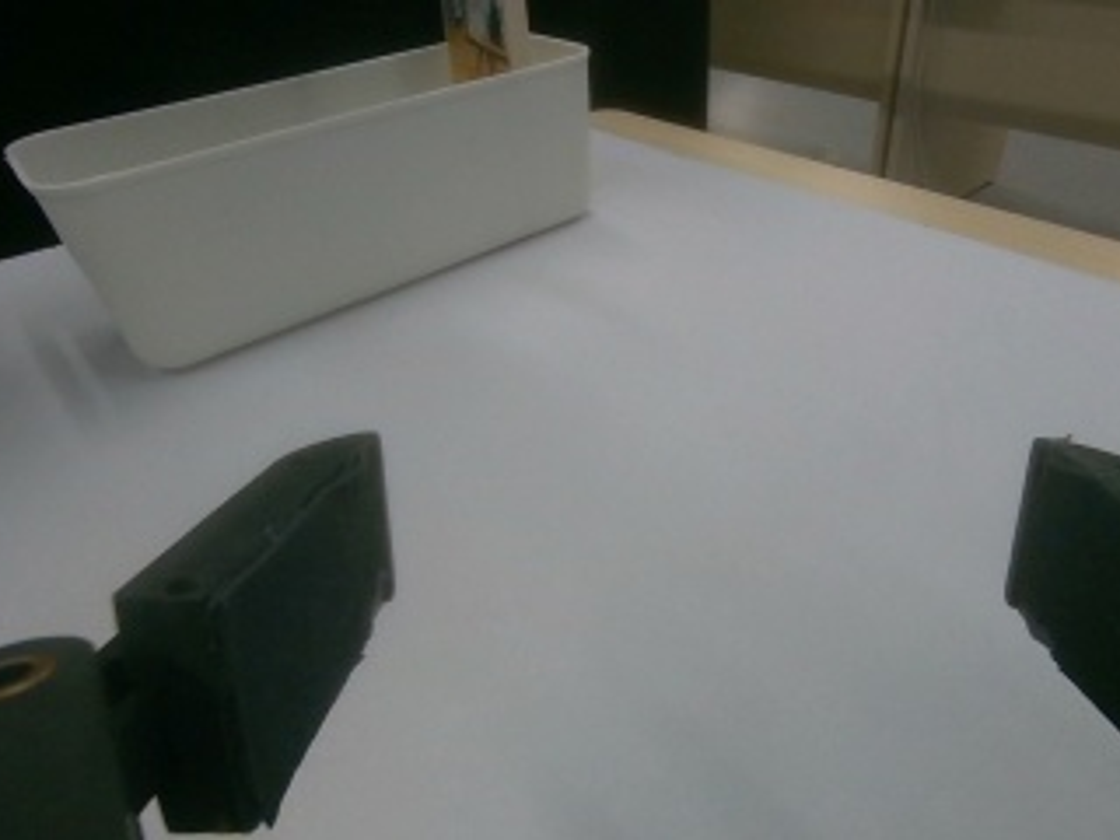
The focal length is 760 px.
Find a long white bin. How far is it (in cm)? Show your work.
Location: (260, 201)
Opposite edges: (73, 258), (586, 144)
Span in pixels = √((586 − 73)² + (258 − 144)²) = 526 px
Actual span ≈ 25.8 cm
Depth = focal length × actual span ÷ span in pixels = 760 × 25.8 ÷ 526 = 37.3 cm
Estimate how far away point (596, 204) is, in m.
0.49
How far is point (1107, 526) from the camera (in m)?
0.08
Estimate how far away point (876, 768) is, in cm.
19.2
